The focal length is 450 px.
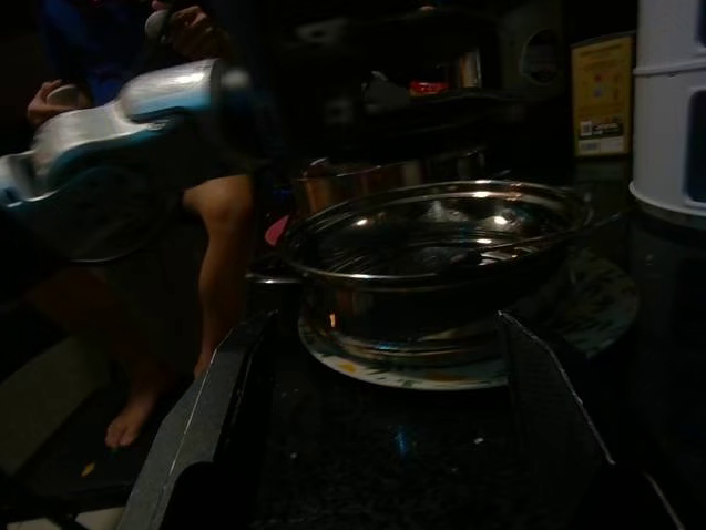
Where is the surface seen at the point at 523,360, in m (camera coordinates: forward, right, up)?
(0.095, 0.036, -0.020)

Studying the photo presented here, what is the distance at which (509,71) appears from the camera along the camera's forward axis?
1.915ft

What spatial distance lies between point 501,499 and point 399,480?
0.117 ft

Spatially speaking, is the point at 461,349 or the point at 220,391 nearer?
the point at 220,391

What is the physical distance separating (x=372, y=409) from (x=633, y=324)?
141 mm

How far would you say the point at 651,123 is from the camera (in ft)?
1.15

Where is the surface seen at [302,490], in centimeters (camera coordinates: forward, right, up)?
(17.1, -1.9, -8.4)

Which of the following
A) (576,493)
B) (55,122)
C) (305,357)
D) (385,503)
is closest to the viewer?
(576,493)

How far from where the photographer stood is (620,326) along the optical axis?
21.1 centimetres

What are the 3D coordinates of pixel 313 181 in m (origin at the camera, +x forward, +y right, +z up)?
(0.416, -0.037, 0.079)

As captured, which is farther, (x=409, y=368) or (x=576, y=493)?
(x=409, y=368)

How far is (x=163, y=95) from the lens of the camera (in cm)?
18.7

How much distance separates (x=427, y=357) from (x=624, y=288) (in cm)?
11.9

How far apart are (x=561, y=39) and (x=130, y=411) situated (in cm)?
115.6

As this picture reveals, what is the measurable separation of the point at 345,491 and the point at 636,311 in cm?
16.2

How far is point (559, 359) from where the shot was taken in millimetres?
83

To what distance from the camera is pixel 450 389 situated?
19.4cm

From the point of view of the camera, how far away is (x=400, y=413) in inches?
7.86

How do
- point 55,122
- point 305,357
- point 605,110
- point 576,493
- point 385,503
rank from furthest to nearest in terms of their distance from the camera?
point 605,110 → point 305,357 → point 55,122 → point 385,503 → point 576,493

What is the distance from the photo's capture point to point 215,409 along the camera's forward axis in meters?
0.07

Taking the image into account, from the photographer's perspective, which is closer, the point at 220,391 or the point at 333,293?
the point at 220,391

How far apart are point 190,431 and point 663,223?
0.40 m

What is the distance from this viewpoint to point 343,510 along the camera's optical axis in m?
0.16
